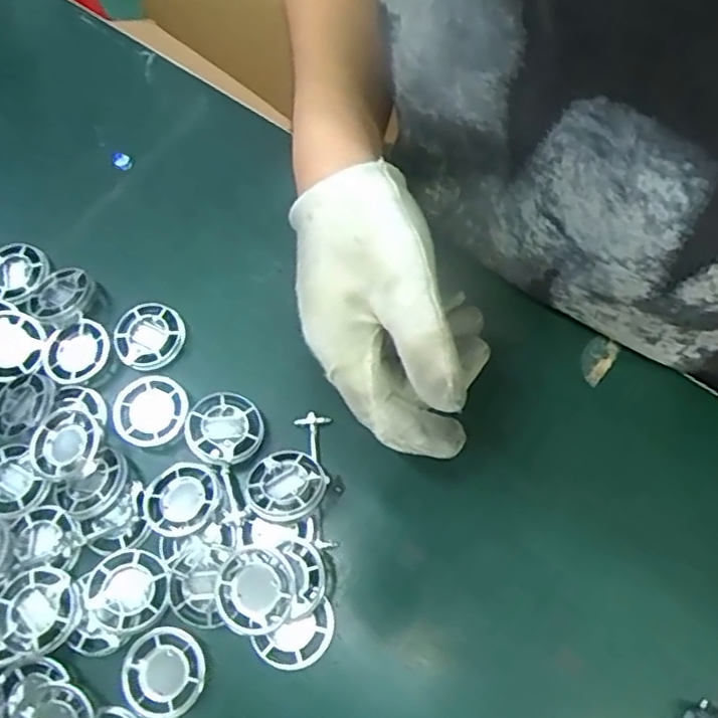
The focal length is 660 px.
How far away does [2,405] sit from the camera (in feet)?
1.207

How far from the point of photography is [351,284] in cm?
28.1

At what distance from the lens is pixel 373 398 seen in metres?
0.293

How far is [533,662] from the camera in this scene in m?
0.316

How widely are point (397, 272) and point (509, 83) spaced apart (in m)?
0.084

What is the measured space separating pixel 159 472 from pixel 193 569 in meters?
0.063

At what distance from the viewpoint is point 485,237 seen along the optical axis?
0.346m

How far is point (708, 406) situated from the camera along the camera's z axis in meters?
0.340

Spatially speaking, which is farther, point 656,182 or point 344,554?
point 344,554

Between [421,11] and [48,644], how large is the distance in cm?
32.4

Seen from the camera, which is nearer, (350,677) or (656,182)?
(656,182)

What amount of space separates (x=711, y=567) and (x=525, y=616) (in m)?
0.091

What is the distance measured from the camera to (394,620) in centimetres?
32.1

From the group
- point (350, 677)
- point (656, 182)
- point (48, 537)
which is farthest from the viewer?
point (48, 537)

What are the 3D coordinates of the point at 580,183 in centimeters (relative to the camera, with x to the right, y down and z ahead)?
(9.4, -7.4, 27.8)

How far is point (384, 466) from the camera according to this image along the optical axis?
13.40 inches

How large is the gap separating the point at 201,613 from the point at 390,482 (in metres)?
0.111

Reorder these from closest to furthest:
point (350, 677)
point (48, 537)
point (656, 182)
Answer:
point (656, 182), point (350, 677), point (48, 537)

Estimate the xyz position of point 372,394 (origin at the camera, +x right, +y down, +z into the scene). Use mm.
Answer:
(6, 16, 293)

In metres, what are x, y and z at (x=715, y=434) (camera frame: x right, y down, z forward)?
(0.182, 0.039, 0.335)

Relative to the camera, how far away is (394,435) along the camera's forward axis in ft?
0.978

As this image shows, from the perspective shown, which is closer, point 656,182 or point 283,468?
point 656,182

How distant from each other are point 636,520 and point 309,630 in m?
0.170
